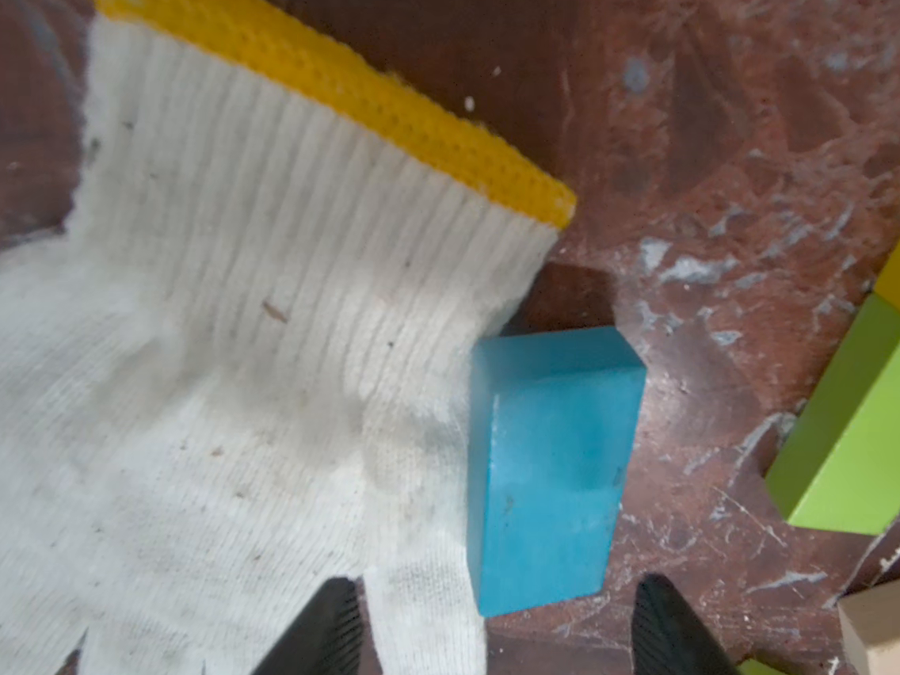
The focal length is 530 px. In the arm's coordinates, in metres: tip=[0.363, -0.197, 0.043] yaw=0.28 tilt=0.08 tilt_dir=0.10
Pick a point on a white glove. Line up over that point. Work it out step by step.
White glove: at (167, 405)
Spot straight below the gripper: (491, 537)
Error right in the picture ≈ -0.059 m
Error up in the picture ≈ 0.027 m
Picture right, in the arm's axes = (cos(yaw), sin(yaw)) = (cos(0.28), sin(0.28)) = (0.961, 0.276)
Picture up, in the arm's axes = (-sin(yaw), cos(yaw)) = (-0.276, 0.961)
Move = error right · picture right + error up · picture up = -0.059 · (0.961, 0.276) + 0.027 · (-0.276, 0.961) = (-0.064, 0.010) m
Target = tip + move = (0.363, -0.197) + (-0.064, 0.010) = (0.299, -0.187) m
Length of the move = √((-0.064)² + 0.010²) = 0.065 m
Lined up before moving (within 0.02 m)? 0.065 ≥ 0.02, so no
